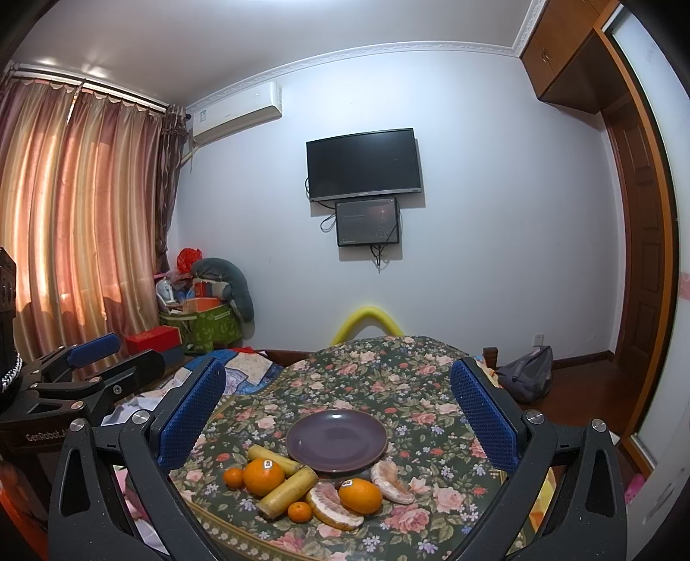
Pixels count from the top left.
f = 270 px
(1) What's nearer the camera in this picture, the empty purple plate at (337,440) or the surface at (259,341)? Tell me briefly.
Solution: The empty purple plate at (337,440), it seems.
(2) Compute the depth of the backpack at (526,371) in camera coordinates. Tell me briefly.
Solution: 1.21 m or so.
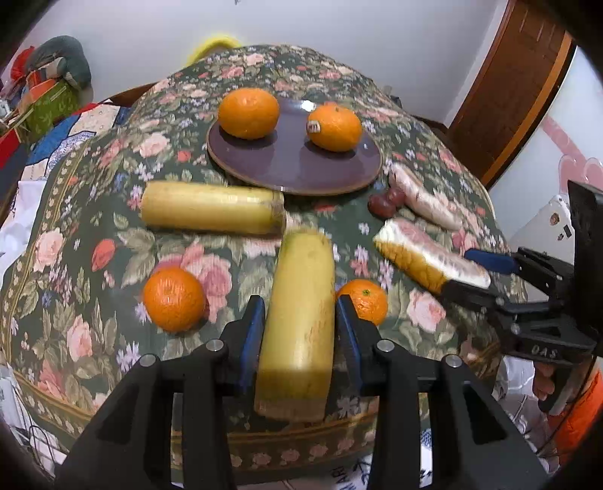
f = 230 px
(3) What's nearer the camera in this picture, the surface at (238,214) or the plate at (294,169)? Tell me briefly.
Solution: The surface at (238,214), it seems.
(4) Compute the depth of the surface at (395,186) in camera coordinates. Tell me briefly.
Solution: 0.22 m or so.
